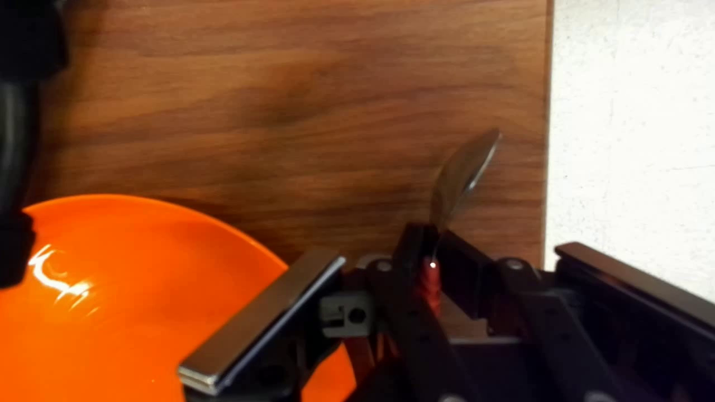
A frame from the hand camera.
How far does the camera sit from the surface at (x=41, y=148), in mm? 167 mm.
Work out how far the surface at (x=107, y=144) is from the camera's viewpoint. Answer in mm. 166 mm.
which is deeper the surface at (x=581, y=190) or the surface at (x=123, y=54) The surface at (x=581, y=190).
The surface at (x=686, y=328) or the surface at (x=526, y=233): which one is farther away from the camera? The surface at (x=526, y=233).
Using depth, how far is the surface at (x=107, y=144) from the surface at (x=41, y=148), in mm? 28 mm.
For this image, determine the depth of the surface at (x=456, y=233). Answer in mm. 169 mm.
